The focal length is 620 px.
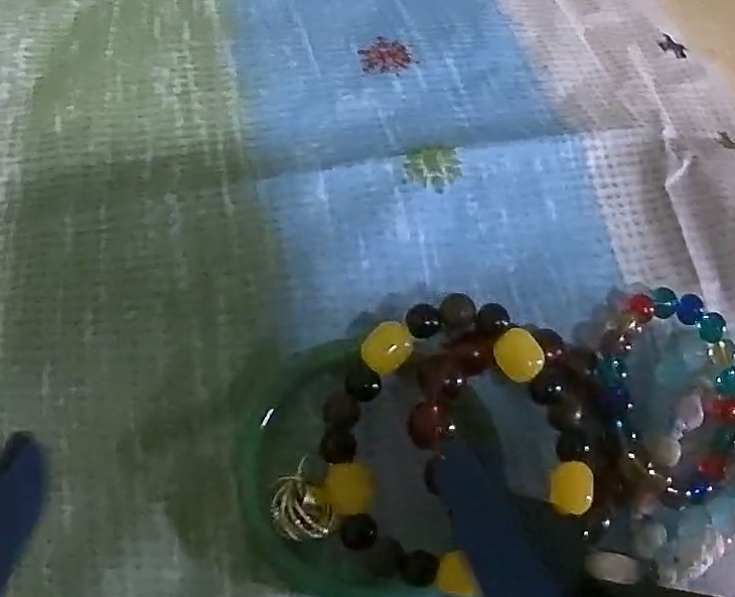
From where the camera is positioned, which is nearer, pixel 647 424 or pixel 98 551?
pixel 98 551

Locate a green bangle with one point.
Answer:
(269, 426)

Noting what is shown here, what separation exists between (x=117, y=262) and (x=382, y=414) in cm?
9.1

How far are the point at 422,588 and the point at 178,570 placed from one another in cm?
6.3

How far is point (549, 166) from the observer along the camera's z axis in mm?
206

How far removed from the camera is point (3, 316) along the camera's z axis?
0.162 m

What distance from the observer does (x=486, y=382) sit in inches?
7.00

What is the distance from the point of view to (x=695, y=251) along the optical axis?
0.199m

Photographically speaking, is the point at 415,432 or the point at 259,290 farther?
the point at 259,290

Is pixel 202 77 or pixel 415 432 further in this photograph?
pixel 202 77

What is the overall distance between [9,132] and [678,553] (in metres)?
0.261

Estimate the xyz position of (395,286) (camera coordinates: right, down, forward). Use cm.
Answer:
(0.8, -0.4, 18.3)

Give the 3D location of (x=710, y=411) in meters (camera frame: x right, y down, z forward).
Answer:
(0.109, 0.035, 0.171)

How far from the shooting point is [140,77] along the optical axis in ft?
0.675

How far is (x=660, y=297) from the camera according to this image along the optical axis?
182mm

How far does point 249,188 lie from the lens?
0.627ft

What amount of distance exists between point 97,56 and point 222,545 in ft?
0.594

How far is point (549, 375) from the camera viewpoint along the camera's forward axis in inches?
6.38
